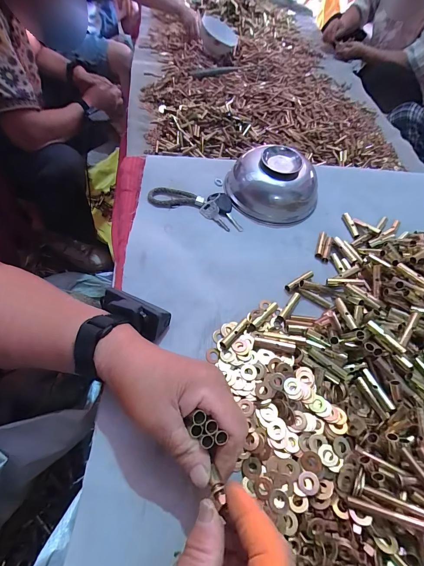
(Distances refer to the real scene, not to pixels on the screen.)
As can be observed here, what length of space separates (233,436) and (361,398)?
0.554 ft

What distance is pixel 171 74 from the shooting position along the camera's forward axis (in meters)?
0.95

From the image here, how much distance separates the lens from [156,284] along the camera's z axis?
0.34m

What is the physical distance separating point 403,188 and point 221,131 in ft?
1.65

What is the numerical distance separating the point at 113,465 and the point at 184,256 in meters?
0.23

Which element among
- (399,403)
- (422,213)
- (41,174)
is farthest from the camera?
(41,174)

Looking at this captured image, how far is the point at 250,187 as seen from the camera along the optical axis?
16.95 inches

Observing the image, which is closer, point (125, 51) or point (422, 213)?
point (422, 213)

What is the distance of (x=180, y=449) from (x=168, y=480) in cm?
6.5

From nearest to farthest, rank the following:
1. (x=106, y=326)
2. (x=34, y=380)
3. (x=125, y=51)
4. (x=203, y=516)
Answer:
(x=203, y=516), (x=106, y=326), (x=34, y=380), (x=125, y=51)

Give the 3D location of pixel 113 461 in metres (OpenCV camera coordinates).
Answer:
(-0.086, 0.155, 0.256)

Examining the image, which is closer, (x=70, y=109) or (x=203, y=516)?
(x=203, y=516)

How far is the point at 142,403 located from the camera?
21.3 cm

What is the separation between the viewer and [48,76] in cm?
83.3

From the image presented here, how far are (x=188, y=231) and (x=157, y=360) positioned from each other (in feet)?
0.67

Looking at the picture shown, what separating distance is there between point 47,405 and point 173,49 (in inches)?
49.50

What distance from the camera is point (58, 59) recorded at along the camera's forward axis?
86.6cm

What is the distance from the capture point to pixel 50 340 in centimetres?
25.8

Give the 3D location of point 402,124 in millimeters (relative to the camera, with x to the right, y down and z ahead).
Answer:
(729, -603, 1119)

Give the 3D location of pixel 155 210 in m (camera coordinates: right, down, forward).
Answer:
(-0.078, -0.100, 0.405)

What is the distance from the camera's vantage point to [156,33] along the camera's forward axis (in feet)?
3.79

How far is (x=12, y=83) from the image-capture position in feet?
1.99

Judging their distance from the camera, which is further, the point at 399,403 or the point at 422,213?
the point at 422,213
